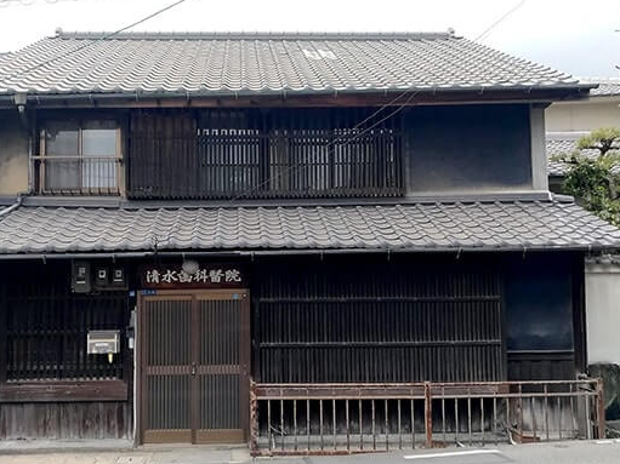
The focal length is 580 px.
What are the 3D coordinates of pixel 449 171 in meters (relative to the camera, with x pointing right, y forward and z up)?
(2.43, 10.61, 1.07)

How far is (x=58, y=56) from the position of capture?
485 inches

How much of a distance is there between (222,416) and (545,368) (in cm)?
524

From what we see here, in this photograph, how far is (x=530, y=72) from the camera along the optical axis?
11230 mm

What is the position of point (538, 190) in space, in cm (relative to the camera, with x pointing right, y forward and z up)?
(395, 1068, 72)

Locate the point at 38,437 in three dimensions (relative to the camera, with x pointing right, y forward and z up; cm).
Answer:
(-429, 876, -326)

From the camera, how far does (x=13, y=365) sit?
28.8ft

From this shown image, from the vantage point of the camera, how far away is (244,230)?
8.91 metres

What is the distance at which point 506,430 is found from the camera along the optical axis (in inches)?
371

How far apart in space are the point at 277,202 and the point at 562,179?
24.1 feet

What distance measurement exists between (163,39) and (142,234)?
25.9 feet

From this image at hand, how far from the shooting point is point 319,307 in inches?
367

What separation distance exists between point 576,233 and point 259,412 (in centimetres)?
557

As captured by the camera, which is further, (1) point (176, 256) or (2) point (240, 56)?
(2) point (240, 56)

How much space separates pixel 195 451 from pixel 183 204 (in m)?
4.10

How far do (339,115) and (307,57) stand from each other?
10.6 feet

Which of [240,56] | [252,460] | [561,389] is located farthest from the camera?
[240,56]

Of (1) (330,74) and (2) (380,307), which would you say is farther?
(1) (330,74)

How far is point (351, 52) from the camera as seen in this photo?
13.8 meters

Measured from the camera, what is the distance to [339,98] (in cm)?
1007

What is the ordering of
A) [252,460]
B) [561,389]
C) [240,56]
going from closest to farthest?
[252,460]
[561,389]
[240,56]

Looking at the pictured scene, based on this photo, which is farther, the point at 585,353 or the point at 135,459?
the point at 585,353

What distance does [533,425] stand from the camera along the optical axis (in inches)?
365
